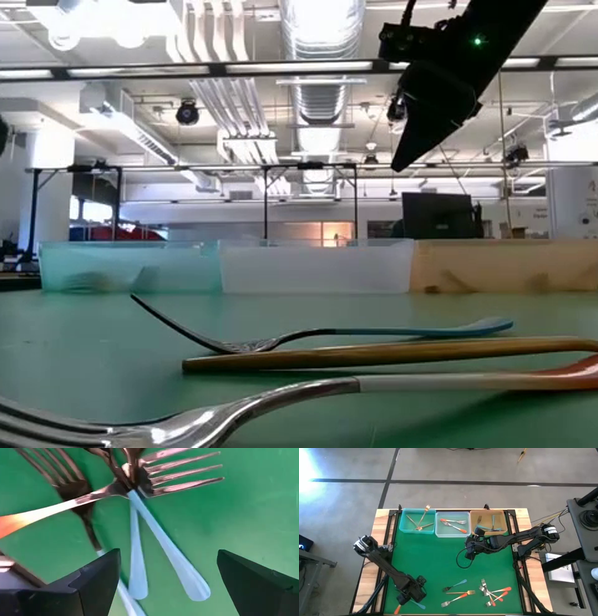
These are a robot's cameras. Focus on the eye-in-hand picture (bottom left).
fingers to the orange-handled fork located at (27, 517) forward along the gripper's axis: 3.9cm.
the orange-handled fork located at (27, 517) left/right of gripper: Left.
